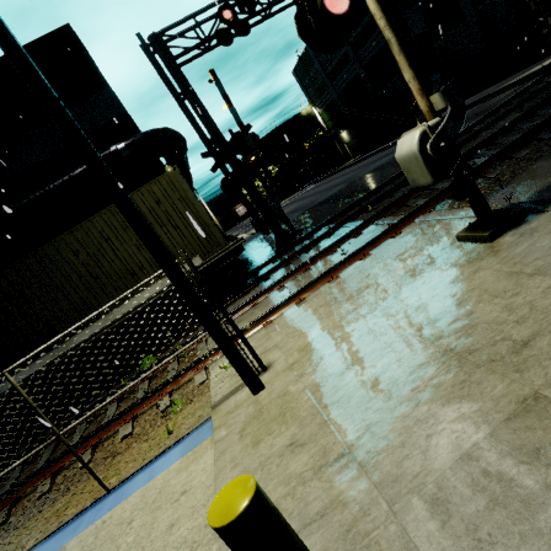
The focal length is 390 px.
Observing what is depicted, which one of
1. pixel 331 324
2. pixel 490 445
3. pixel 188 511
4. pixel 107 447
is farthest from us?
pixel 107 447

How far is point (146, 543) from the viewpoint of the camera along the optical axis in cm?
398

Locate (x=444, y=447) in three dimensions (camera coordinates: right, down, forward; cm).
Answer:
(116, 117, 264)

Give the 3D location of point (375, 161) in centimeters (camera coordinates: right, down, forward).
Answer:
(825, -931, 3139)

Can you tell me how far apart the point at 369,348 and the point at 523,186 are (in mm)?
4866

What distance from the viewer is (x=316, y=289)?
783 centimetres

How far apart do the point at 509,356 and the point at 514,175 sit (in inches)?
232

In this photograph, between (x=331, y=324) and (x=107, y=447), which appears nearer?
(x=331, y=324)

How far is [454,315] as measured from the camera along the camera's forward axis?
398 centimetres

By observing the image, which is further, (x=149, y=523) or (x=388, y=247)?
(x=388, y=247)

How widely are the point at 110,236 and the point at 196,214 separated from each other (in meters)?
2.37

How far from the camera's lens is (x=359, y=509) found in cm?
263

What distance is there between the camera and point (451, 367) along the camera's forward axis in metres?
3.30

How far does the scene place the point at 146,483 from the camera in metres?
5.09

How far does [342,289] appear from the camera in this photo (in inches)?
271

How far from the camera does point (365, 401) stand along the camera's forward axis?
363 centimetres

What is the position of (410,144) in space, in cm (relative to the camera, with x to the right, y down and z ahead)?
(172, -166, 484)

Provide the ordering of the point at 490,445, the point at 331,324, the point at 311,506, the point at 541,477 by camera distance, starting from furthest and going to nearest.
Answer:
the point at 331,324 > the point at 311,506 > the point at 490,445 > the point at 541,477

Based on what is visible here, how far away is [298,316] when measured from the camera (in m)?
7.02

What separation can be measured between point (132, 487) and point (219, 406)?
1420 mm

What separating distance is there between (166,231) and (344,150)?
49.7 metres

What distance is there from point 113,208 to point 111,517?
26.6 feet

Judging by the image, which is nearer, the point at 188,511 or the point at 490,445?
the point at 490,445
